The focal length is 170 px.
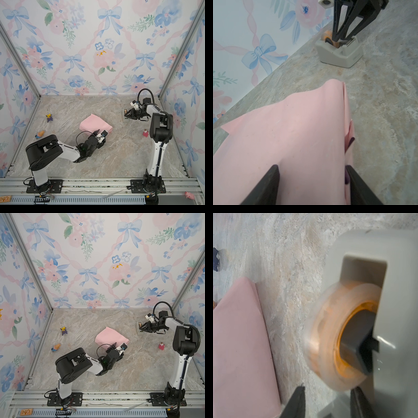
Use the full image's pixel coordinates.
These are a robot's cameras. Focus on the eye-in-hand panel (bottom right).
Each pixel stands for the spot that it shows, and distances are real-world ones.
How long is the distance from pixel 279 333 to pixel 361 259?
198 mm

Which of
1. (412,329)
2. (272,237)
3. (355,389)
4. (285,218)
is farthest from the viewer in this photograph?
(272,237)

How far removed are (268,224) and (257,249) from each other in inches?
2.11

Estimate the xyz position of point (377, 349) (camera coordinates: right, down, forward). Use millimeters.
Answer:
(25, 13, 69)

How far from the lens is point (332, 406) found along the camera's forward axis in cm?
11.6

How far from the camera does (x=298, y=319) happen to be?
0.698ft

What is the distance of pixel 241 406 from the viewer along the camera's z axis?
9.01 inches

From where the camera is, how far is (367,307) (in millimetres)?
75

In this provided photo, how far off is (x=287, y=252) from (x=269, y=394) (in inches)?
6.98

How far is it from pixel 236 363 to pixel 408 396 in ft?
0.728

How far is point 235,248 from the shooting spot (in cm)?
41.9

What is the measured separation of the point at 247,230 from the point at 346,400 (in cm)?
34.4

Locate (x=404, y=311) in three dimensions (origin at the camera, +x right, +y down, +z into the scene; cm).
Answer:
(3.1, -0.1, 5.8)

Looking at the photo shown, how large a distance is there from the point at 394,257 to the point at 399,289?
0.011m

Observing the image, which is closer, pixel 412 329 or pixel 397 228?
pixel 412 329

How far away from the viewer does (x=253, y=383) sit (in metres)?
0.243

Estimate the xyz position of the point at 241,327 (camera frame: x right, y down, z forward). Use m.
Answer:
(-0.105, 0.014, 0.263)

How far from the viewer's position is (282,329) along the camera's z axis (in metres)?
0.247

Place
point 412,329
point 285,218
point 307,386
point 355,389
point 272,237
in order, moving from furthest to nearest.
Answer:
point 272,237 > point 285,218 > point 307,386 > point 355,389 > point 412,329

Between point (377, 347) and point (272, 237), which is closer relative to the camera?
point (377, 347)

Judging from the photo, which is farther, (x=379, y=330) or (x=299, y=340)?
(x=299, y=340)

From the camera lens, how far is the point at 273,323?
0.269m

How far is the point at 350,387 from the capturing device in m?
0.084
